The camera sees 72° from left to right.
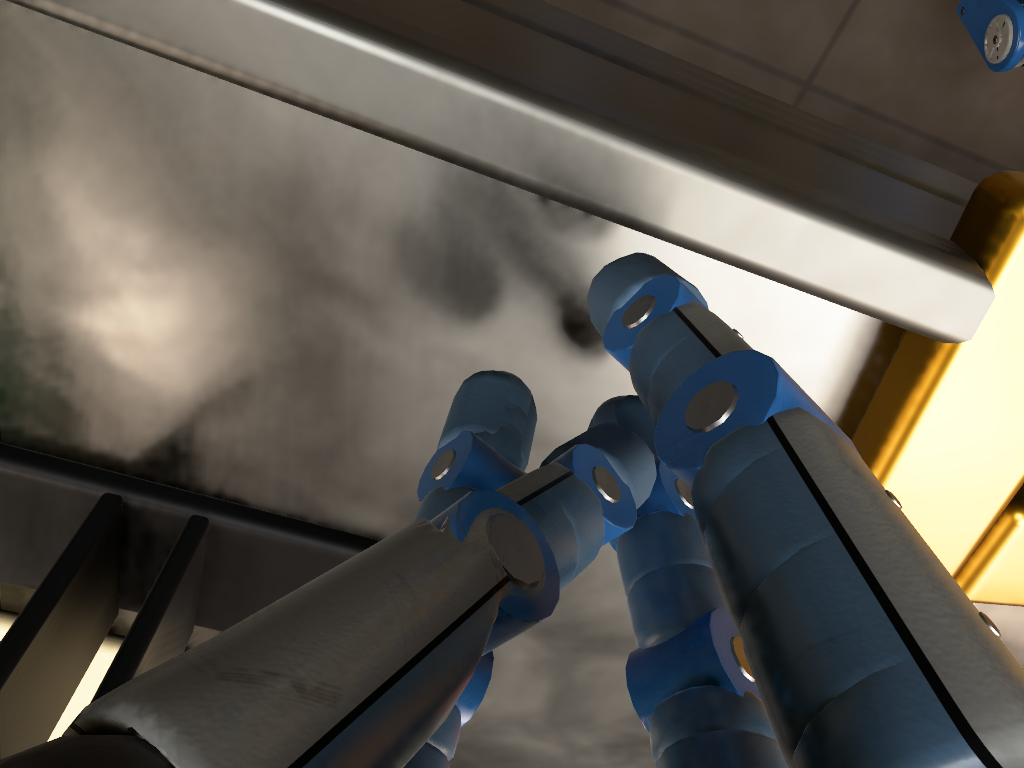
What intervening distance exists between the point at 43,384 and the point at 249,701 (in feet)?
0.565

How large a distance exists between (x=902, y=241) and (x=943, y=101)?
0.926 metres

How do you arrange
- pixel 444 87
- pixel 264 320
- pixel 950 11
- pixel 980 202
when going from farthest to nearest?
pixel 950 11 > pixel 264 320 > pixel 980 202 > pixel 444 87

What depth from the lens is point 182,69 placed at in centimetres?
13.7

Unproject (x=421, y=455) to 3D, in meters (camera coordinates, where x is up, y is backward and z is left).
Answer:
(-0.020, -0.196, 0.025)

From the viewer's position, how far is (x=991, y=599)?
198 mm

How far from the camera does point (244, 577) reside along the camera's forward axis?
0.219 m

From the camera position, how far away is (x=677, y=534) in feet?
0.418

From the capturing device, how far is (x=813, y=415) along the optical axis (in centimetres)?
7.5

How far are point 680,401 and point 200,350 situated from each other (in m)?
0.134

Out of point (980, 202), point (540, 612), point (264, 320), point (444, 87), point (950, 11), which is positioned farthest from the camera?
point (950, 11)

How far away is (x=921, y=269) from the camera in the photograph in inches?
5.43

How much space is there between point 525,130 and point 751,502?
8.3cm

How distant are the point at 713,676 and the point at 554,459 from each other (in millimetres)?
43

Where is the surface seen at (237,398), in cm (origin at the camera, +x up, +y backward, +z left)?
(-0.4, -18.6, 7.3)

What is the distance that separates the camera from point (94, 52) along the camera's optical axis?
136 mm

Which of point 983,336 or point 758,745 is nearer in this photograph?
point 758,745

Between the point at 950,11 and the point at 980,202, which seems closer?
the point at 980,202

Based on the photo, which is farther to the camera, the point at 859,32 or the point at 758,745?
the point at 859,32

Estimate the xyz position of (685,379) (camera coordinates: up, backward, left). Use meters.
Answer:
(0.001, -0.090, -0.022)

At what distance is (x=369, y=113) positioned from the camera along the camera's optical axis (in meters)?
0.123

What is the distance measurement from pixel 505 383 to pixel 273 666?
0.094 metres

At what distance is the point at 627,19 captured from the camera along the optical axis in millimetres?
827
